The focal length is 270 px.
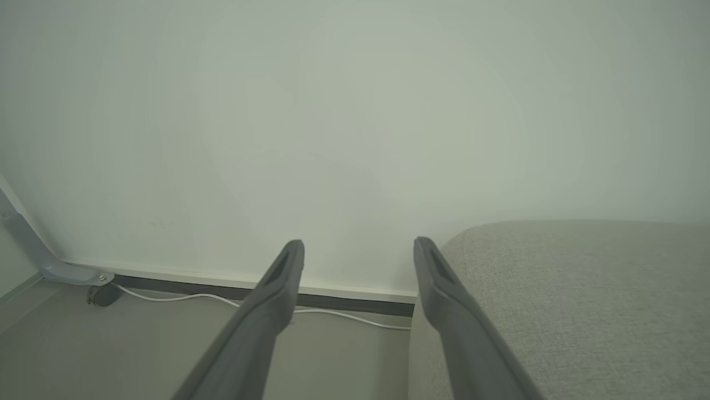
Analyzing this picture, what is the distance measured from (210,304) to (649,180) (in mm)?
917

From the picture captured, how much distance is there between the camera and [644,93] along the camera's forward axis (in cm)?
34.7

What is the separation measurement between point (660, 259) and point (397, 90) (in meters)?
0.349

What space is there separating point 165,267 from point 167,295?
0.083 meters

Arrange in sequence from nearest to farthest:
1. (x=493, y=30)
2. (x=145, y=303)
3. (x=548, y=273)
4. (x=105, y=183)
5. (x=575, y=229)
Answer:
(x=548, y=273)
(x=575, y=229)
(x=493, y=30)
(x=105, y=183)
(x=145, y=303)

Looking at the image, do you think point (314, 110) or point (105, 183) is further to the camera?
point (105, 183)

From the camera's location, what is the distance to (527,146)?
1.343 feet

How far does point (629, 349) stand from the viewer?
0.526 feet

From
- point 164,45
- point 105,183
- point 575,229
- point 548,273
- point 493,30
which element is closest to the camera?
point 548,273

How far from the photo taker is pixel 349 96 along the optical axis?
1.355 ft

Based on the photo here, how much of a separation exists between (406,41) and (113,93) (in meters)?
0.504

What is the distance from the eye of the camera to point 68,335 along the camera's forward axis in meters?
0.620

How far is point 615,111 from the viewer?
364 mm

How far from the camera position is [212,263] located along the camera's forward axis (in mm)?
663

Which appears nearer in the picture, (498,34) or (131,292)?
(498,34)

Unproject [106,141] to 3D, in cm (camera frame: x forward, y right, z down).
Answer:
(52.1, -48.5, -15.7)

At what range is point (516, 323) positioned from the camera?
202mm

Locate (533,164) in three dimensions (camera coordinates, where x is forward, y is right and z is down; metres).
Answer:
(0.423, 0.280, -0.090)

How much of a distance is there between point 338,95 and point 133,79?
350 millimetres

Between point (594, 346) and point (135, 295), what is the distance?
3.058 ft

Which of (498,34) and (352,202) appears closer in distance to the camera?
(498,34)

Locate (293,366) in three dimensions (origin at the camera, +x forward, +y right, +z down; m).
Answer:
(0.548, -0.123, 0.291)

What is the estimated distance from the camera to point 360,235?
550 mm
